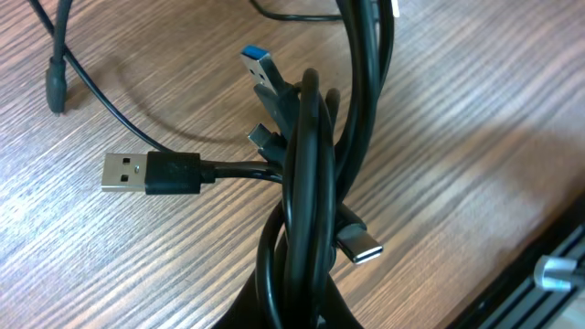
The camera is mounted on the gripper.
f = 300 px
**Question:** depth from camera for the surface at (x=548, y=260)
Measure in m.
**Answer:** 0.246

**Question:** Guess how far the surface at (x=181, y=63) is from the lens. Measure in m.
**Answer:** 0.183

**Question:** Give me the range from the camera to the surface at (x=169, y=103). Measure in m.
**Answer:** 0.183

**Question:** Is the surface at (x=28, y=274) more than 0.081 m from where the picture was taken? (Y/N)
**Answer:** Y.

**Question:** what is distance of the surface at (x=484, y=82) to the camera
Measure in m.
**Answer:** 0.239

